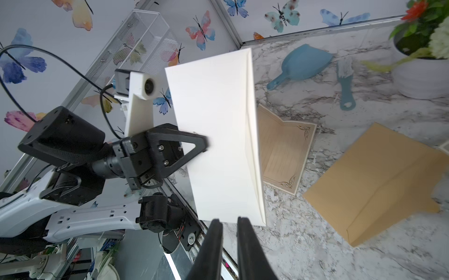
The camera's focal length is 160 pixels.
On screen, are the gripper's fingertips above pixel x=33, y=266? yes
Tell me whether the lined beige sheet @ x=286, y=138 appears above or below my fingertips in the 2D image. above
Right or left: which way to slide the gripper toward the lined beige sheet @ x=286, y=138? right
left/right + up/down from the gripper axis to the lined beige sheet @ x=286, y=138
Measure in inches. right by 6.6 inches, down by 4.3 inches
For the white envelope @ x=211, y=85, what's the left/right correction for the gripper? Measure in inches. left by 0.7 inches
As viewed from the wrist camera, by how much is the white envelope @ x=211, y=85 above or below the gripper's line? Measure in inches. up by 2.4 inches
